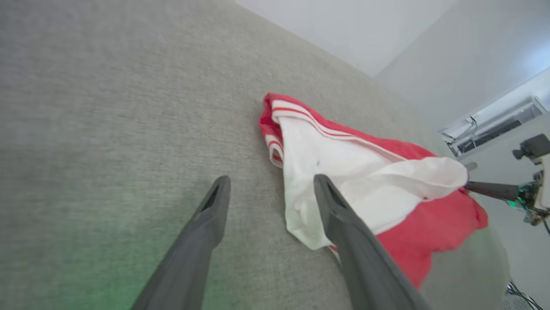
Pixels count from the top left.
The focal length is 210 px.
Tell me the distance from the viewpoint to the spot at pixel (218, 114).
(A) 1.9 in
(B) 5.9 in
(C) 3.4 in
B

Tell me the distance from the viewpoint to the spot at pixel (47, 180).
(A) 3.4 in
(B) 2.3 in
A

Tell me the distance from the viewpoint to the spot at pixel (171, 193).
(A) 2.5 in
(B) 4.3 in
B

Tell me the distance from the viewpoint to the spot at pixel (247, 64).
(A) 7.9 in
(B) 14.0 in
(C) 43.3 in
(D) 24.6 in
A

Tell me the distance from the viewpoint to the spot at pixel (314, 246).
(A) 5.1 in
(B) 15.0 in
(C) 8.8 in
A

